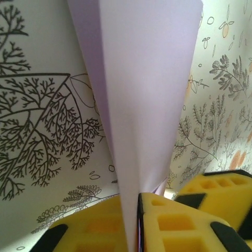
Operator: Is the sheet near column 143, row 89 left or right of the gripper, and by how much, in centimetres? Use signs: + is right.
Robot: +0.2
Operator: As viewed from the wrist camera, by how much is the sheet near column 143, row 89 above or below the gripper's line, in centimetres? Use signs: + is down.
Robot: -4.6
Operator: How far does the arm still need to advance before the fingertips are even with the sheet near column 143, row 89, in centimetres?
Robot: 2.4
